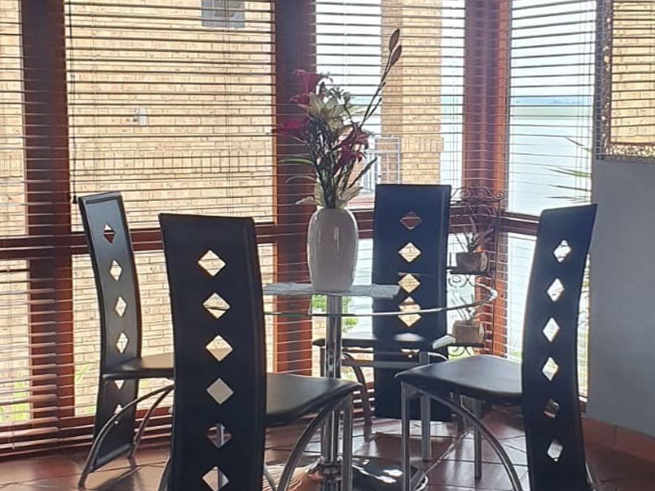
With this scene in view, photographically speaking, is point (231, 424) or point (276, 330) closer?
point (231, 424)

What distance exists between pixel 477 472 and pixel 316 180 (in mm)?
1273

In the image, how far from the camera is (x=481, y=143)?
5.75 m

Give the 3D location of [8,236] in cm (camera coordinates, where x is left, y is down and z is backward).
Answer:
(120, -4, -502)

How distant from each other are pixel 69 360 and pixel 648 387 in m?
2.23

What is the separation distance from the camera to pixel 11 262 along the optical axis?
5061mm

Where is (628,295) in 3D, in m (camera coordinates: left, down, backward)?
(-1.15, 0.19, -4.86)

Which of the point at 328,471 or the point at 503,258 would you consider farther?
the point at 503,258

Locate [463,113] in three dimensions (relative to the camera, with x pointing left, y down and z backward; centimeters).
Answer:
(-61, -59, -576)

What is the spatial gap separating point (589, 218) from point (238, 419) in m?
1.27

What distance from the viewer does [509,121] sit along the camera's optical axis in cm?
564

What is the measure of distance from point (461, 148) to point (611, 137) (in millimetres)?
1044

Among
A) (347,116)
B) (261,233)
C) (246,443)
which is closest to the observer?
(246,443)

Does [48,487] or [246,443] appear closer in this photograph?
[246,443]

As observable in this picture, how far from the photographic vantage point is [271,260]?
547 cm

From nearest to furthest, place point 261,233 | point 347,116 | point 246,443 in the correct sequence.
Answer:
point 246,443 < point 347,116 < point 261,233

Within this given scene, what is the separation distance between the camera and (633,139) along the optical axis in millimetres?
4740

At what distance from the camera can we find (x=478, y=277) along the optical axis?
5.30 meters

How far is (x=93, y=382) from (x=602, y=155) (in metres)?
2.20

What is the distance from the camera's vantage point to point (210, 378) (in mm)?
3796

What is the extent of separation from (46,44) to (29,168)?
47cm

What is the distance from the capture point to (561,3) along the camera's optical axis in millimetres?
5238

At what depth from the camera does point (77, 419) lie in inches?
204
